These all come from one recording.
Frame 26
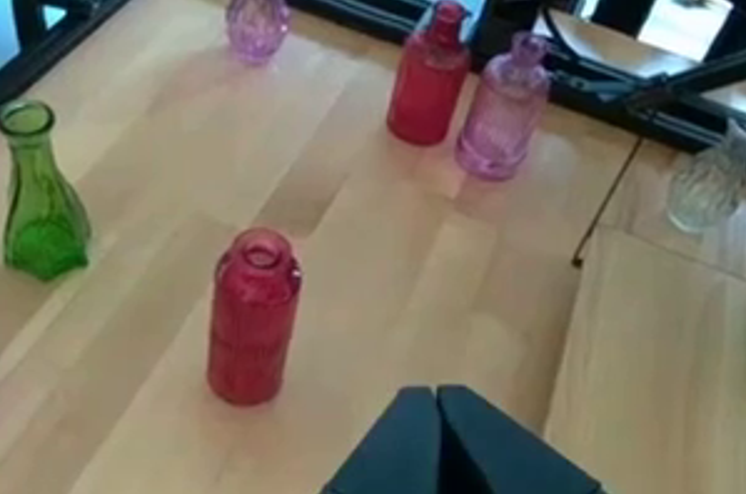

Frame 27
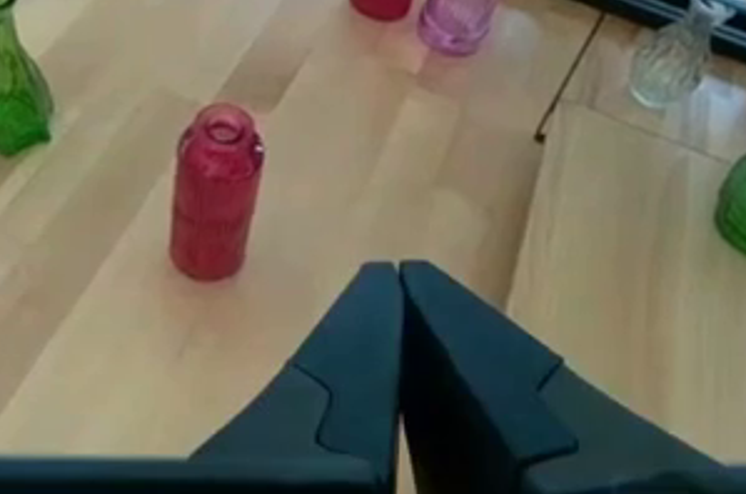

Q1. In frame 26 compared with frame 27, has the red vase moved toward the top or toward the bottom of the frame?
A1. toward the bottom

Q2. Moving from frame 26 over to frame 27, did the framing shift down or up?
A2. down

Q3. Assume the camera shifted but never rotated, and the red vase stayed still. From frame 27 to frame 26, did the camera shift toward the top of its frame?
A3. yes

